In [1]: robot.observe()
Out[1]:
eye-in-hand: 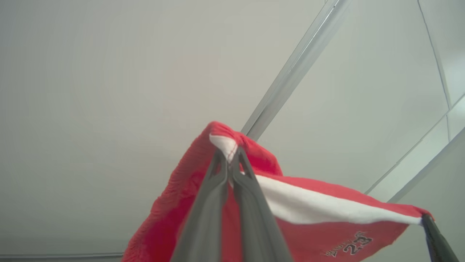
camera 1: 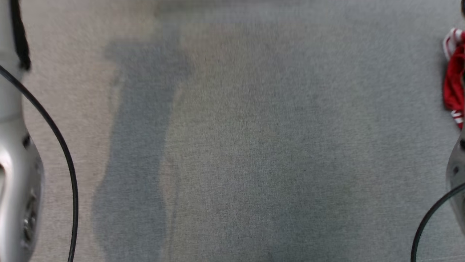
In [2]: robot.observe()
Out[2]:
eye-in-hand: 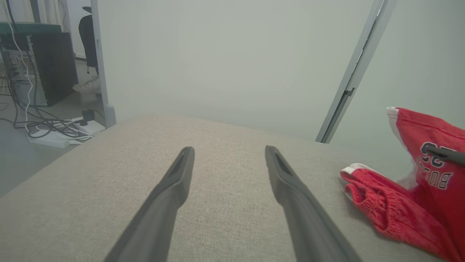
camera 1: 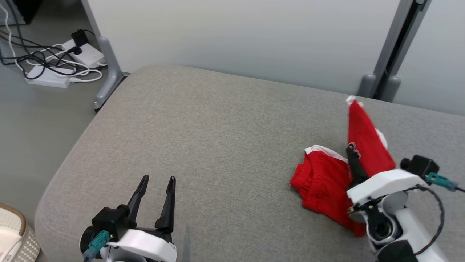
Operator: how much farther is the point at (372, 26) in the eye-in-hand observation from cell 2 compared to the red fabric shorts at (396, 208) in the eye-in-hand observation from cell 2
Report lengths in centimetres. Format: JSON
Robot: {"value_cm": 38.0}
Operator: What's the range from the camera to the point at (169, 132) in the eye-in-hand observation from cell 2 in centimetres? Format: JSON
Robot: {"value_cm": 40.8}
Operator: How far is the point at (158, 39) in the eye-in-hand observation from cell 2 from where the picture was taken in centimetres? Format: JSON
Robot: {"value_cm": 62.2}
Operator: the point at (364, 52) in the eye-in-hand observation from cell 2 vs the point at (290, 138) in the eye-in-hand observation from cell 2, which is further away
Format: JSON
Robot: {"value": "point at (364, 52) in the eye-in-hand observation from cell 2"}
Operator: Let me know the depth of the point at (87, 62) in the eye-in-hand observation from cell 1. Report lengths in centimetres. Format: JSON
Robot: {"value_cm": 27.8}
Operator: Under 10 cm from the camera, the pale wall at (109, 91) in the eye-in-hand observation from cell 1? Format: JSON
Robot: {"value": false}
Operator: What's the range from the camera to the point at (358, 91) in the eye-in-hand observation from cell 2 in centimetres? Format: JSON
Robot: {"value_cm": 69.1}
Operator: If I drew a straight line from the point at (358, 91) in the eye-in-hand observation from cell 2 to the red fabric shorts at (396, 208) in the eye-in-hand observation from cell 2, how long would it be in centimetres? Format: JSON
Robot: {"value_cm": 60.5}
